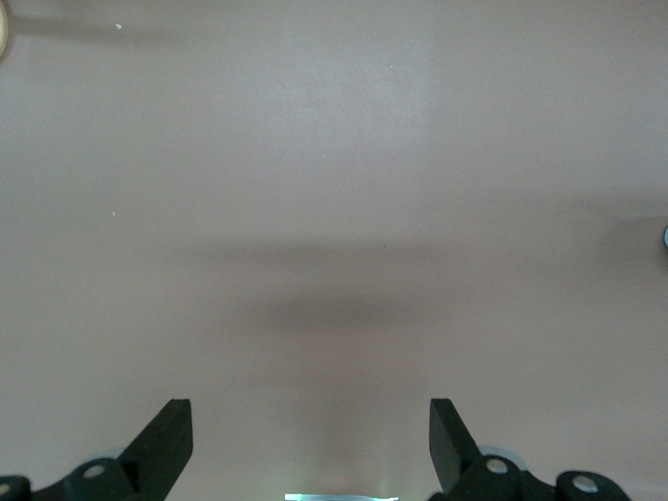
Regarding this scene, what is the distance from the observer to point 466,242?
0.59 metres

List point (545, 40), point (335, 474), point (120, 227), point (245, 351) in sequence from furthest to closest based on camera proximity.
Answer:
point (335, 474) > point (245, 351) > point (120, 227) > point (545, 40)

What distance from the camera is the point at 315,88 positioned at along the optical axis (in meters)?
0.54

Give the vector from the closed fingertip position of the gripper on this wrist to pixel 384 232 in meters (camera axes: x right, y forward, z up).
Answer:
(0.079, 0.422, 0.095)

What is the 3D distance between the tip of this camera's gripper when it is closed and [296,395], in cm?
52.4

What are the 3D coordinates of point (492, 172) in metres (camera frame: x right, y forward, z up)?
(0.216, 0.562, 0.115)

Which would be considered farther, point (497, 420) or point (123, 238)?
point (497, 420)

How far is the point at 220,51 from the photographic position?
0.53 metres

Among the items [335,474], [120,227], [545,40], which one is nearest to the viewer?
[545,40]

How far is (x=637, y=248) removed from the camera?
0.59 metres

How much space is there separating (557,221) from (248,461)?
631mm

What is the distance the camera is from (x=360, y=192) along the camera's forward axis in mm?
571

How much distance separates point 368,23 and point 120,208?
426 mm

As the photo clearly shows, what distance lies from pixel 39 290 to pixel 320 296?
432 millimetres

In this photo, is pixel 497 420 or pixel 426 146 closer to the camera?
pixel 426 146

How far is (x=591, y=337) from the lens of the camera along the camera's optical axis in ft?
2.06

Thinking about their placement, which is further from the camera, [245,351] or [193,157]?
[245,351]

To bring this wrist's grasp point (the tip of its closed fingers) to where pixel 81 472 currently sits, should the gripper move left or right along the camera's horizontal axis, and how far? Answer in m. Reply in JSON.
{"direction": "left", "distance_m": 0.056}

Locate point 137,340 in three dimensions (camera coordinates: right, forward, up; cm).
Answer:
(-31.6, 63.4, -13.5)

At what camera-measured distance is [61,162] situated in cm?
56.3

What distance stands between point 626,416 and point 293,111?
0.72 meters

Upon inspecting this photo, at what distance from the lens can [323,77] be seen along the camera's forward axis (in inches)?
20.95

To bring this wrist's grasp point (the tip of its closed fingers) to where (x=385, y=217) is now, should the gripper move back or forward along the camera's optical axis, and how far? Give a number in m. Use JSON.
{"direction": "forward", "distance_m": 0.416}

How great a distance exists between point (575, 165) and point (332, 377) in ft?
1.56

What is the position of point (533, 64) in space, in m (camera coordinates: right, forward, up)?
(0.258, 0.526, 0.250)

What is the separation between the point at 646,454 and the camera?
685mm

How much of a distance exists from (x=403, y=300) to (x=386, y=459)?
0.964 feet
